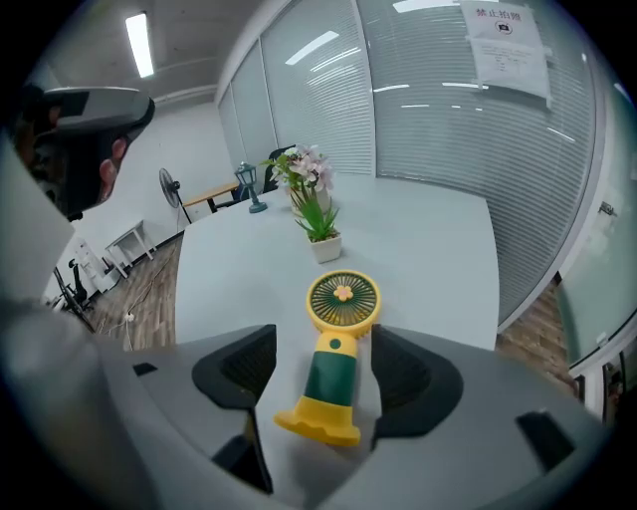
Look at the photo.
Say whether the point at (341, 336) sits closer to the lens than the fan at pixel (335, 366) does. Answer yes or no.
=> no
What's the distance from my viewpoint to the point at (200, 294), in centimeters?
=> 22.3 centimeters
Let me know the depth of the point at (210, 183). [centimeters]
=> 264.3 centimeters
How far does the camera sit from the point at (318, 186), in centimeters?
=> 32.8 centimeters
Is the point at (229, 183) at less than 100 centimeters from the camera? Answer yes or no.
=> no
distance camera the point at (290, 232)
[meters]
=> 0.365 meters
